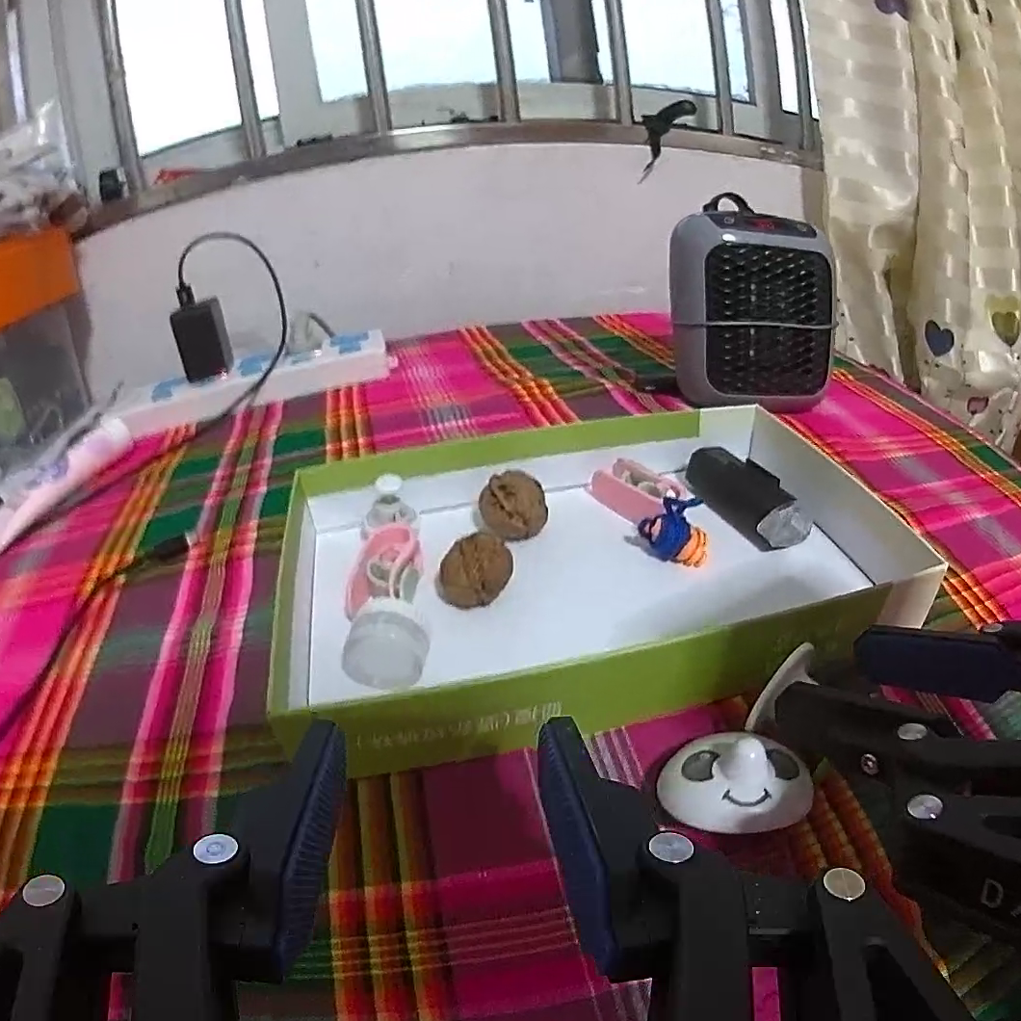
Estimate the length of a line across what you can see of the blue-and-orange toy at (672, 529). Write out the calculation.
Actual span ≈ 2.6 cm
Endpoints: (670, 561), (676, 497)
Span in pixels = √((676 − 670)² + (561 − 497)²) = 64 px
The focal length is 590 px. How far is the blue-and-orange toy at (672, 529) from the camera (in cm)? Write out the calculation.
Distance from the camera = focal length × actual span / span in pixels = 590 × 2.6 / 64 = 24.0 cm
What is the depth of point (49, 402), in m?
0.49
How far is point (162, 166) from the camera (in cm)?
53.8
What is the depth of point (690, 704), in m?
0.17
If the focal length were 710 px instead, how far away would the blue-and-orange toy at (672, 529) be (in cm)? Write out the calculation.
Distance from the camera = focal length × actual span / span in pixels = 710 × 2.6 / 64 = 28.8 cm
